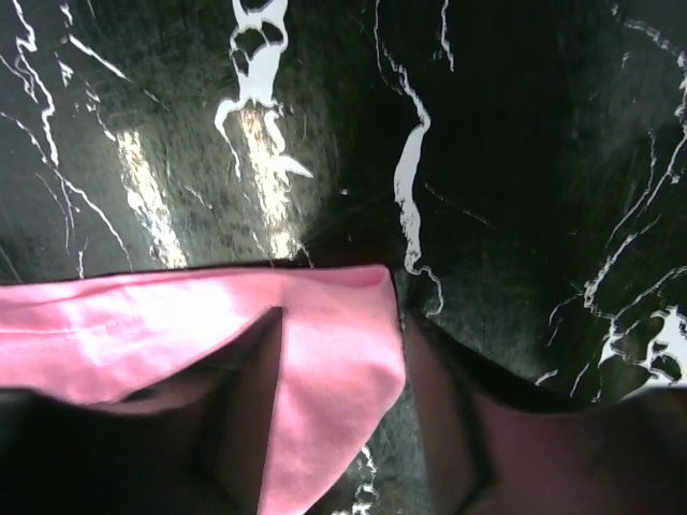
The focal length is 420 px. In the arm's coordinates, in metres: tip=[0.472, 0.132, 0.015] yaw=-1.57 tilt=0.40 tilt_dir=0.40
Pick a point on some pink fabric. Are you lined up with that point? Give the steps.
Pink fabric: pixel (93, 340)
Going straight down, the gripper lands at: (342, 316)
Gap right in the image ≈ -0.104 m
Gap up in the image ≈ -0.021 m
Image right, in the arm's axes = (cos(yaw), sin(yaw)) = (cos(-1.57), sin(-1.57)) = (0.001, -1.000)
Image up, in the arm's axes = (-sin(yaw), cos(yaw)) = (1.000, 0.001)
Move = gap right × image right + gap up × image up = -0.104 × (0.001, -1.000) + (-0.021) × (1.000, 0.001) = (-0.021, 0.104) m
Target = tip + move = (0.472, 0.132) + (-0.021, 0.104) = (0.451, 0.236) m
Length of the move = √((-0.021)² + 0.104²) = 0.106 m
Lined up (within 0.02 m)? 0.106 ≥ 0.02, so no
